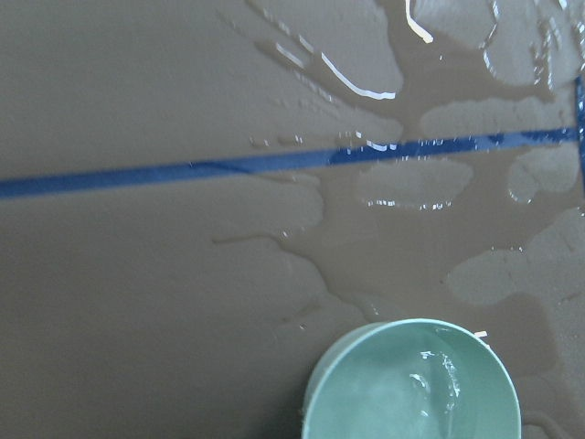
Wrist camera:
Q1. depth of the point at (315, 286)
[m] Reply in plain English.
A1. It's 0.25 m away.

Q2. i need the depth for the point at (335, 227)
[m] Reply in plain English.
A2. The point at (335, 227) sits about 0.26 m away.

Q3. please estimate depth for the point at (520, 78)
[m] Reply in plain English.
A3. Looks like 0.28 m.

Q4. the camera and the point at (300, 269) more than 0.5 m apart? True or false?
A4. false

Q5. How much distance separates the camera from the point at (257, 61)? [m] Reply in plain English.
A5. Close to 0.25 m.

Q6. Report the depth value at the point at (530, 71). [m] Reply in plain English.
A6. The camera is 0.28 m from the point at (530, 71).

Q7. How far is the point at (281, 97) from me, looking through this camera? [m] Reply in plain English.
A7. 0.25 m, roughly.

Q8. How much distance lies between the point at (315, 286) and the point at (335, 227), point to point? [m] Reply in plain English.
A8. About 0.04 m, straight-line.

